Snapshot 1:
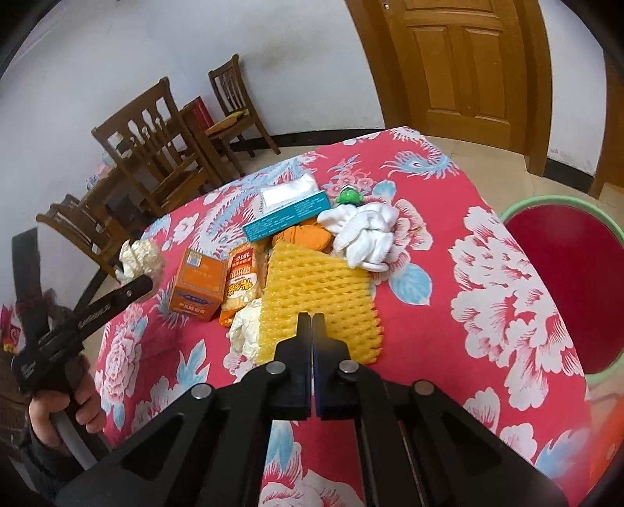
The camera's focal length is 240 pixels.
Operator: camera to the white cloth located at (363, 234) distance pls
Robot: 17.8 cm, roughly.
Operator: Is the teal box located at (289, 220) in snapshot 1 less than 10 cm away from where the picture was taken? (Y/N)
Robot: N.
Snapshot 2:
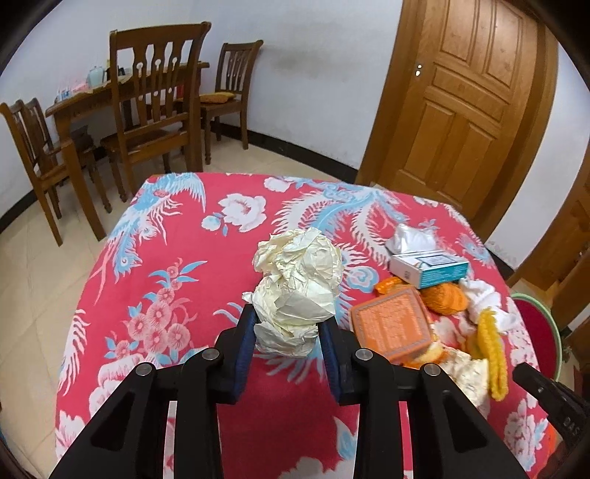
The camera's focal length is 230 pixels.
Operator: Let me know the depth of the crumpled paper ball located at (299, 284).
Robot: 10.3 cm.
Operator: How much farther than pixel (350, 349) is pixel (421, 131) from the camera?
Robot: by 107.9 cm
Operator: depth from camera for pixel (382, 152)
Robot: That's 133.6 cm.
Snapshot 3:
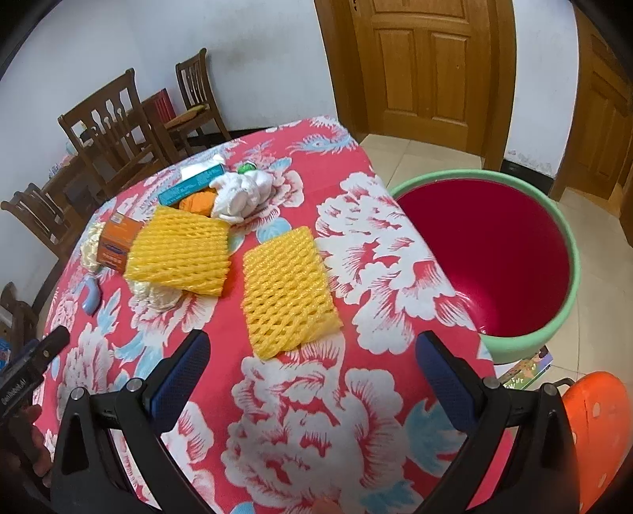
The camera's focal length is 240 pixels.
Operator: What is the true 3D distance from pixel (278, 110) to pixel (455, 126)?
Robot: I'd say 117.5 cm.
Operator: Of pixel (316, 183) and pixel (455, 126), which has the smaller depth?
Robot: Pretty sure it's pixel (316, 183).
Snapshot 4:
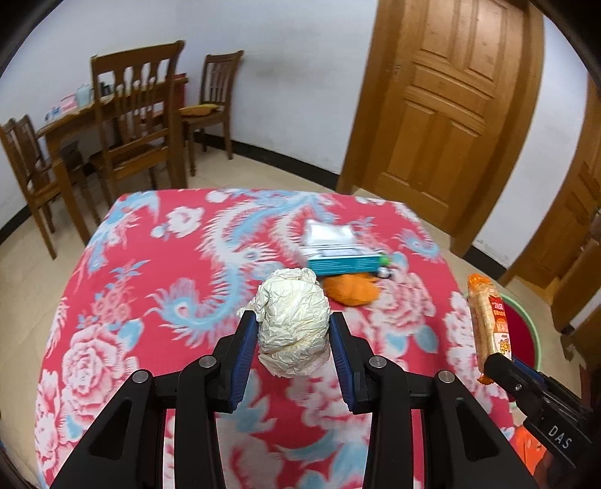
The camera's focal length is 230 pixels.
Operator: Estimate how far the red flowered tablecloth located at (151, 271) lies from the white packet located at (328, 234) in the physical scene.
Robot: Roughly 22.9 cm.
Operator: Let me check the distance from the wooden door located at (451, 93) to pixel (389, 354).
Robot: My estimate is 154.4 cm.
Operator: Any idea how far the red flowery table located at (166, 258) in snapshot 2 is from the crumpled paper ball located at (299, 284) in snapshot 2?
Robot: roughly 16.2 cm
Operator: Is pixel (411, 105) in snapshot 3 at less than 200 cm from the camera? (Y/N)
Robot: Y.
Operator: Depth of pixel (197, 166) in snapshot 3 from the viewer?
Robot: Depth: 28.9 cm.
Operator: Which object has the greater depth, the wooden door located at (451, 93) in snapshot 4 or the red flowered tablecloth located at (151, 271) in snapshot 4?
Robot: That would be the wooden door.
